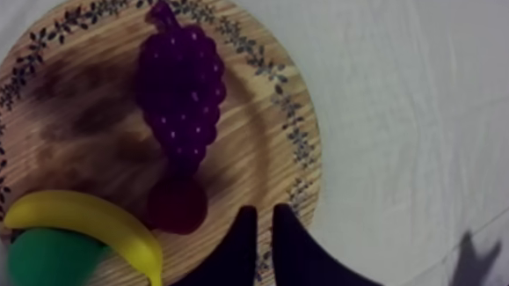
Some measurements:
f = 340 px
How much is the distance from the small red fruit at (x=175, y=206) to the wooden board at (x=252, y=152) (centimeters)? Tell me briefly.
Just about 8.3 centimetres.
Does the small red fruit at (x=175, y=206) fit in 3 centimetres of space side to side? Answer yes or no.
No.
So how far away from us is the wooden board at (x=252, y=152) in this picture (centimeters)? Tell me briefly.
Roughly 30.4 centimetres.
